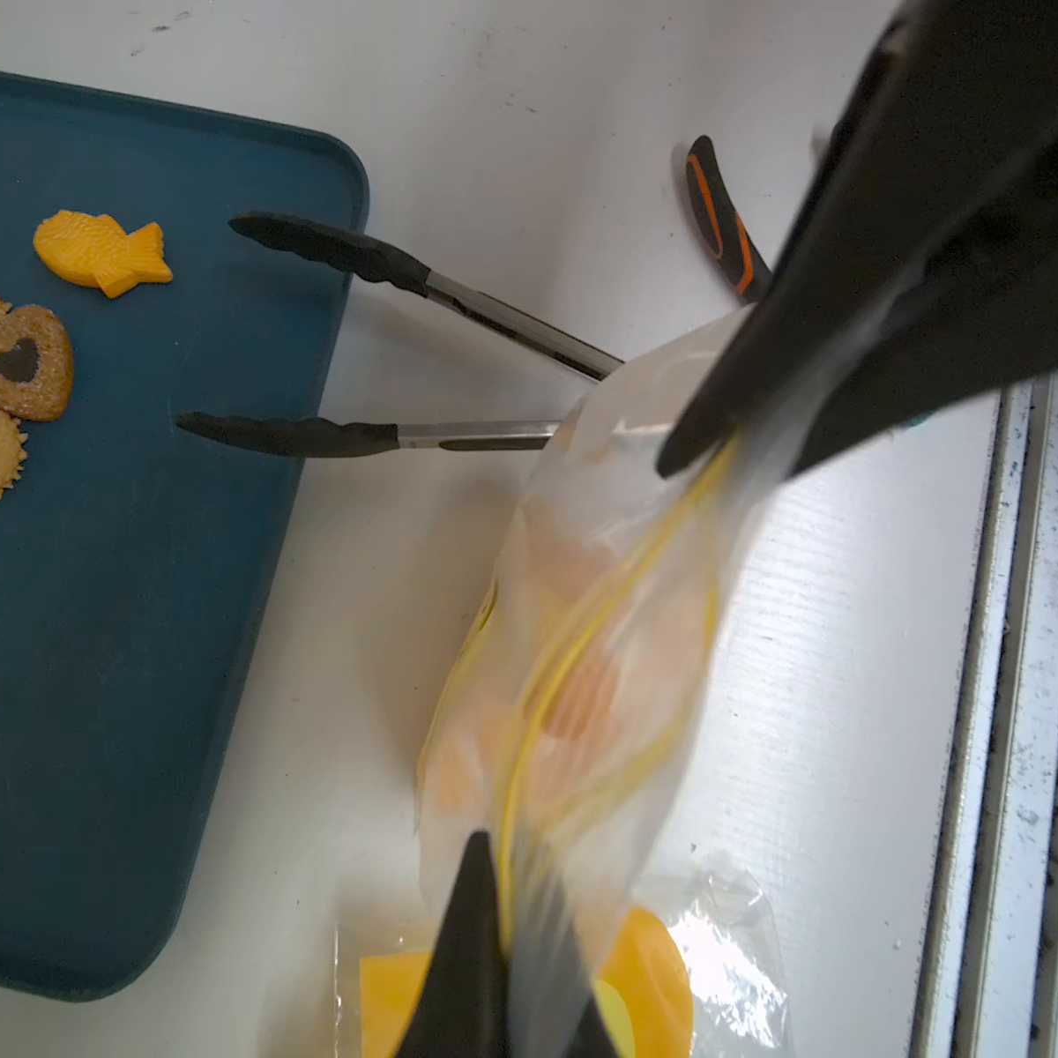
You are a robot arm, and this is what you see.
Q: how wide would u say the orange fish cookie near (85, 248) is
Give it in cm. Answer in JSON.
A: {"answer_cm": 3.5}
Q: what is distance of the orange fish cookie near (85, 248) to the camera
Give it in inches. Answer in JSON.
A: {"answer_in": 11.1}
